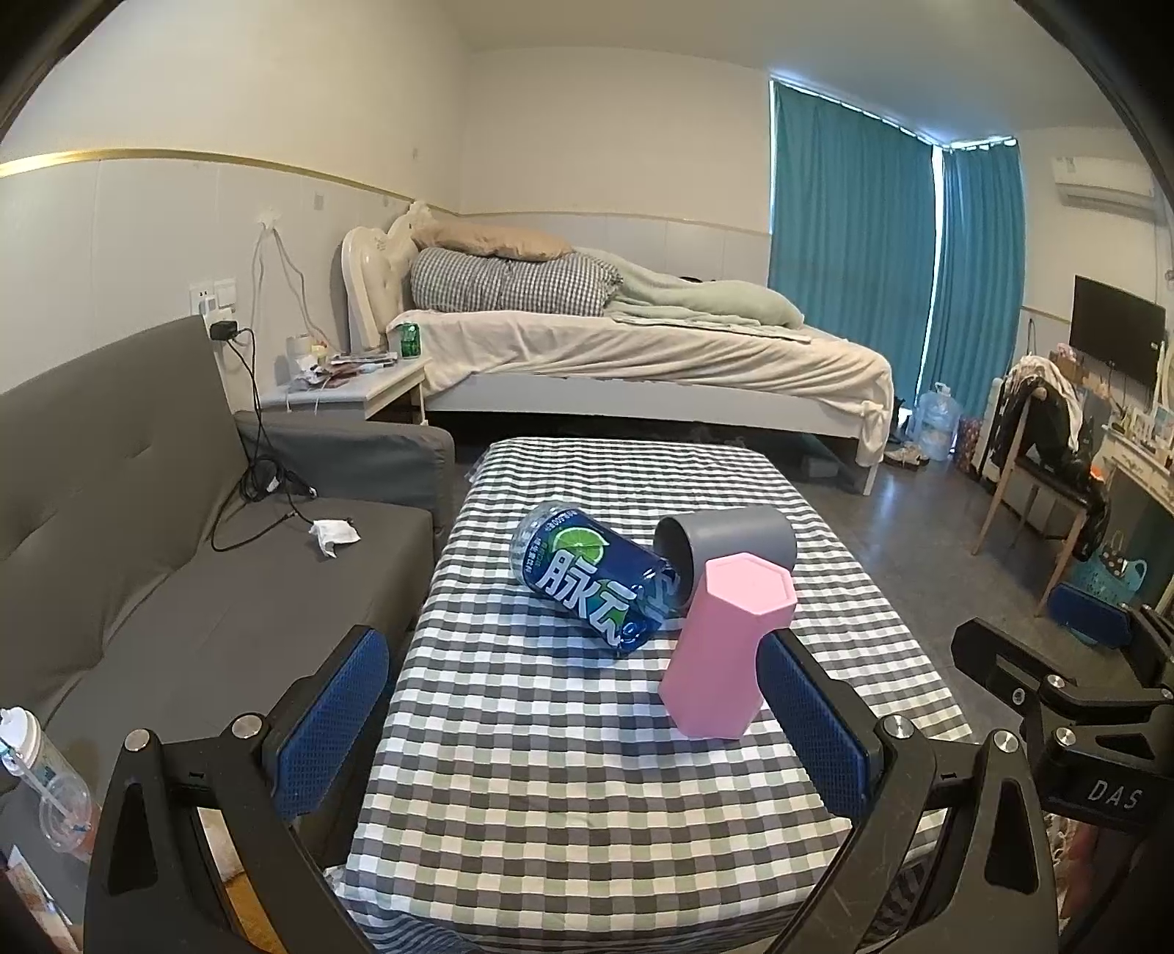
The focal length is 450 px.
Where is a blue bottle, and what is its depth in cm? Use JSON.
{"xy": [591, 579], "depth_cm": 27.8}
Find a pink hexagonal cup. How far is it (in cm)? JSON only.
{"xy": [723, 646], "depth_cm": 20.5}
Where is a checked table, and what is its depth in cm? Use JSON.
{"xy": [573, 770], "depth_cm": 21.1}
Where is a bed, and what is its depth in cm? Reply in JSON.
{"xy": [646, 344], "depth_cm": 147.6}
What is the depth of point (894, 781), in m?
0.047
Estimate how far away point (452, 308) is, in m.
1.606
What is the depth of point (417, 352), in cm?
137.3
